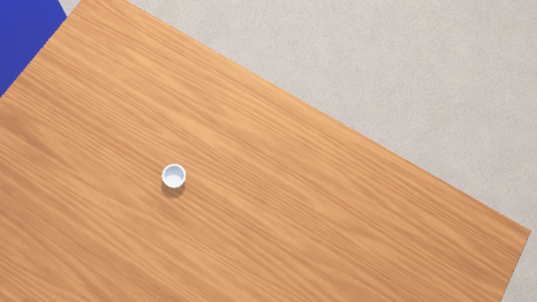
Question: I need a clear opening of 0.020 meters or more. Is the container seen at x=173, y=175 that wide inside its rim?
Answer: yes

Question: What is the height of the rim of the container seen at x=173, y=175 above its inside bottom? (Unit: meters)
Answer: 0.015

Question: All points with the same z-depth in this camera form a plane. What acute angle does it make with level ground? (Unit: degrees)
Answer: 17

